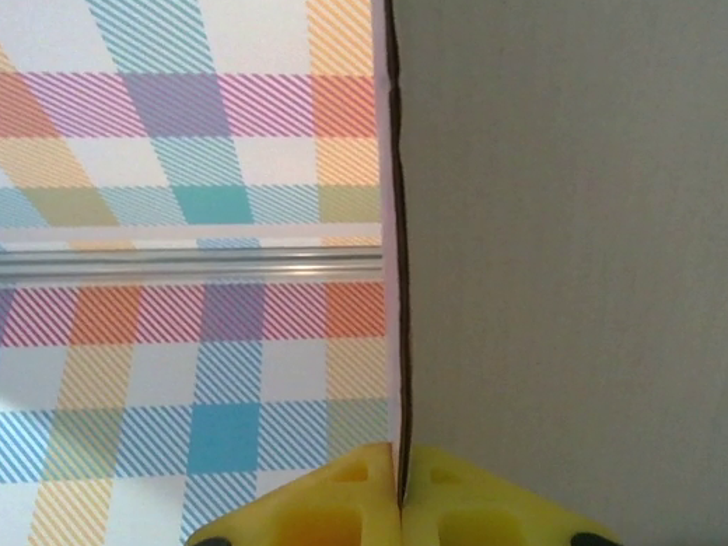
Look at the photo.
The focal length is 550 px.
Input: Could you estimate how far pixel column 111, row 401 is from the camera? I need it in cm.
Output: It's about 73.4 centimeters away.
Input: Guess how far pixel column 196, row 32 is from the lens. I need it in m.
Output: Pixel column 196, row 32 sits about 0.475 meters away.
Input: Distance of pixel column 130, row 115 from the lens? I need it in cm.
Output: I'd estimate 56.2 centimeters.
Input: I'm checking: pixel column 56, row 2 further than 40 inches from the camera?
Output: Nope.
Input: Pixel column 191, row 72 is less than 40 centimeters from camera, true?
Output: Nope.
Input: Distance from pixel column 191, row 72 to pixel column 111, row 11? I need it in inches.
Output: Approximately 3.1 inches.
